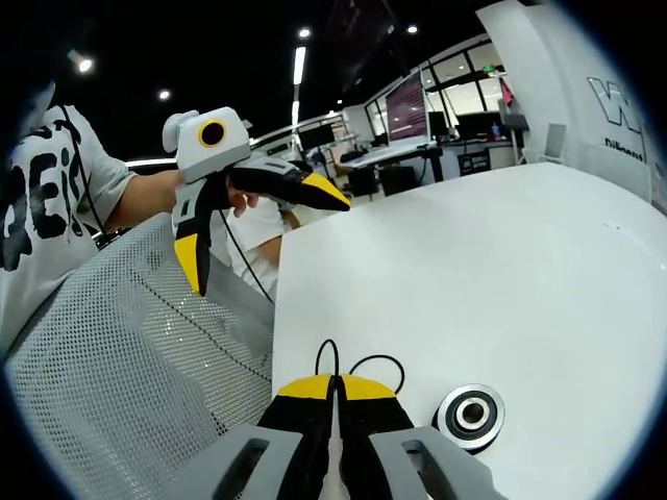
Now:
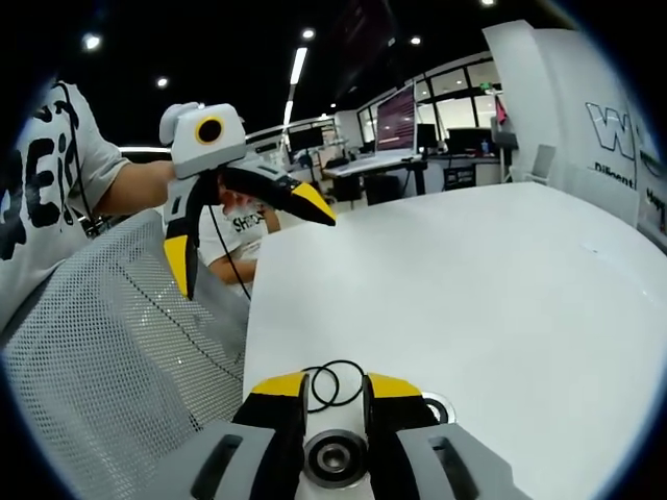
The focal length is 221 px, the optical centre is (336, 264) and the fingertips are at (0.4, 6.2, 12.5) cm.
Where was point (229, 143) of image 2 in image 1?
[233, 144]
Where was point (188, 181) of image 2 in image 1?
[195, 185]
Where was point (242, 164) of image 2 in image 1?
[249, 163]
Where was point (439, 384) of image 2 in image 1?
[479, 374]
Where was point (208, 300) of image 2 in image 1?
[230, 301]
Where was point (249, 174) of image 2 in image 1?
[257, 171]
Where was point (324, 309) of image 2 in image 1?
[352, 303]
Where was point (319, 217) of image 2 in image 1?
[332, 204]
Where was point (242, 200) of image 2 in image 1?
[252, 200]
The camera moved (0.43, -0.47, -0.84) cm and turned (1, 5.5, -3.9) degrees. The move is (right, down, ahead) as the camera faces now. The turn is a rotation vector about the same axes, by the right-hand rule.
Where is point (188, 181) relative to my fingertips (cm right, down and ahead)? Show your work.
Same point in image 1: (195, 185)
Lens distortion: too large to triangulate
Depth ≈ 16.5 cm
Right of the camera ≈ -14.2 cm
Down from the camera ≈ -7.9 cm
From the fingertips = (right, down, depth) − fingertips = (-14.2, -7.9, 16.5) − (0.4, 6.2, 12.5) = (-14.6, -14.1, 4.0) cm
Would closing now pinch that exact spot? no
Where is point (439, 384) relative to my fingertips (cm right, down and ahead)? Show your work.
Same point in image 1: (479, 374)
Lens distortion: too large to triangulate
Depth ≈ 13.6 cm
Right of the camera ≈ 7.8 cm
Down from the camera ≈ 9.1 cm
From the fingertips = (right, down, depth) − fingertips = (7.8, 9.1, 13.6) − (0.4, 6.2, 12.5) = (7.4, 2.9, 1.1) cm
Would closing now pinch that exact spot? no
